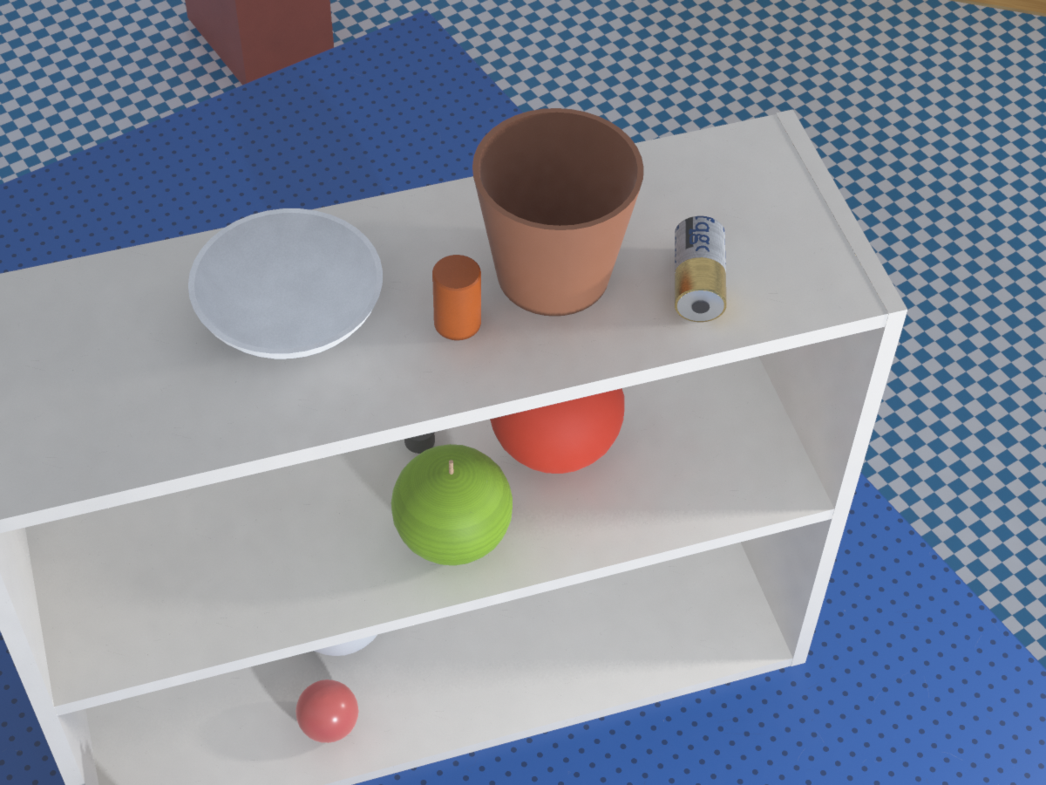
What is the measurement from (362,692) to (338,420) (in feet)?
1.170

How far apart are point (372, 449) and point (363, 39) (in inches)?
24.20

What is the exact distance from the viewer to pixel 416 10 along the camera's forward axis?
2.655m

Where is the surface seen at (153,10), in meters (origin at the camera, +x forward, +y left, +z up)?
(2.644, 0.550, 0.570)

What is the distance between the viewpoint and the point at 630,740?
45.47 inches

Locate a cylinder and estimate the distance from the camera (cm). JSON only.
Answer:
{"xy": [457, 296], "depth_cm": 86.1}

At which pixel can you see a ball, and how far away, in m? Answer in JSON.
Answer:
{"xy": [327, 711], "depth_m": 1.111}

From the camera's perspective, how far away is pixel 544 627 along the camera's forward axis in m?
1.194

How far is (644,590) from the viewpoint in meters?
1.214

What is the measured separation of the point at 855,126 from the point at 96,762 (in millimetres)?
1692

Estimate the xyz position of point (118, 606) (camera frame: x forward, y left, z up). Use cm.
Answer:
(99.4, 22.6, -12.0)

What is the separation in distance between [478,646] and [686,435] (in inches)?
8.72

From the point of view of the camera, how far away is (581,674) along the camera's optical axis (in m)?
1.173

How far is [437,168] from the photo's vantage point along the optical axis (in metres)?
1.473

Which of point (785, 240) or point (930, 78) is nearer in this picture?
point (785, 240)

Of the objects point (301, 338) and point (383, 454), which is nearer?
point (301, 338)

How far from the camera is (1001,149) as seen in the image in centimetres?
249.4

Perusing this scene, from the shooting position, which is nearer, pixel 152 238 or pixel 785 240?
pixel 785 240

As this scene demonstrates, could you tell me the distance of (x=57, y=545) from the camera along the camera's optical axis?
101.8 cm
